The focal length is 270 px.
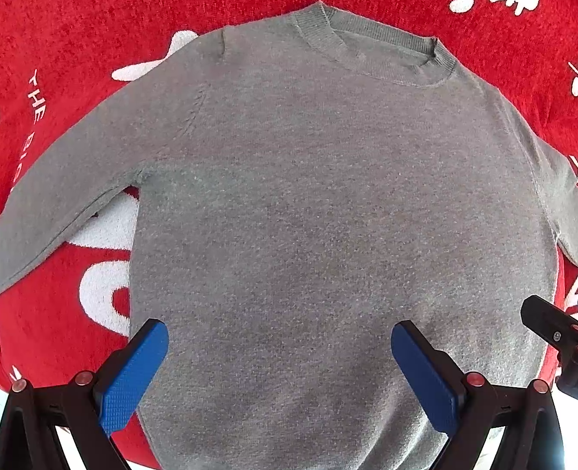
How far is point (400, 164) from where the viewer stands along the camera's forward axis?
7.72 inches

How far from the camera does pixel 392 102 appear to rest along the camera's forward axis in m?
0.206

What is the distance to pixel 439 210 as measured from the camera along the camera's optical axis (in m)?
0.191

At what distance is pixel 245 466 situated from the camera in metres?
0.147

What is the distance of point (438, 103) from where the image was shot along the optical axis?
209 millimetres

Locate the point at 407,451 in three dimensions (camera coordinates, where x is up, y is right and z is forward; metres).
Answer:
(-0.174, 0.100, 0.148)

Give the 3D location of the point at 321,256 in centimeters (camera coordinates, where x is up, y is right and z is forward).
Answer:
(-1.4, 2.2, 18.2)

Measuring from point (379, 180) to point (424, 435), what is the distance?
212 millimetres

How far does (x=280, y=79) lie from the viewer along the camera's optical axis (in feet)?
0.663

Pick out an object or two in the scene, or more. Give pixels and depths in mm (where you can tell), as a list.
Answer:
- red cloth (102, 13)
- small grey knit sweater (319, 208): 187 mm

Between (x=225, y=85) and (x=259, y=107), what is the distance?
0.042 metres

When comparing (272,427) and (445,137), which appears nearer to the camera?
(272,427)

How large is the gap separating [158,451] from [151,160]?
0.243m

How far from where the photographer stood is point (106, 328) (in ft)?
0.570

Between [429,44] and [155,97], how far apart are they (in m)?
0.299

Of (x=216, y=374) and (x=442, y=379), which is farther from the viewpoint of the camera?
(x=216, y=374)

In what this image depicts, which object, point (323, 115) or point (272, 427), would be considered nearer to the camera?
point (272, 427)

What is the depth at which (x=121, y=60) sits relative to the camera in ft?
0.690
